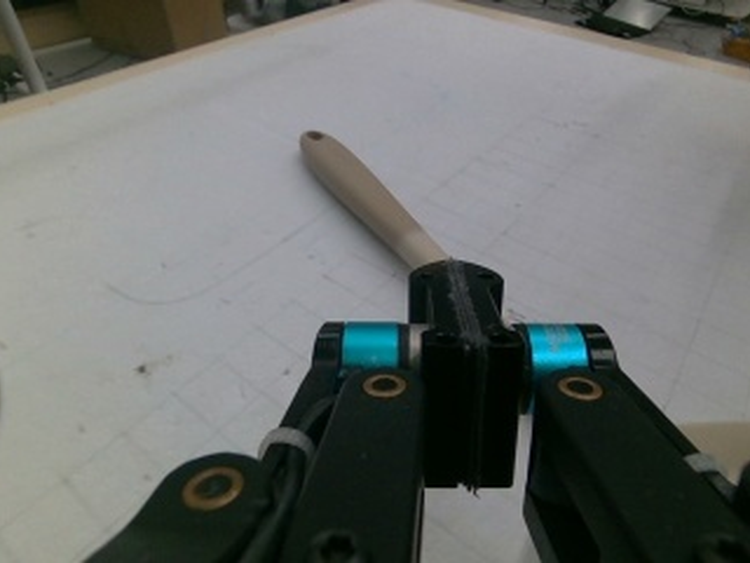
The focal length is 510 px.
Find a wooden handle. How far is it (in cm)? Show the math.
Position in the image: (348, 179)
Edge pixels: (356, 215), (383, 188)
Size in the image = sqrt((383 - 356)**2 + (215 - 188)**2) = 38 px
Physical size ~ 1.9 cm
Distance from the camera = focal length * physical size / size in the image = 510 * 1.9 / 38 = 25.5 cm
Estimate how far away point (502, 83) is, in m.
0.404
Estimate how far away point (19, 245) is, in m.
0.235
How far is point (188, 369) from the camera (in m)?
0.188
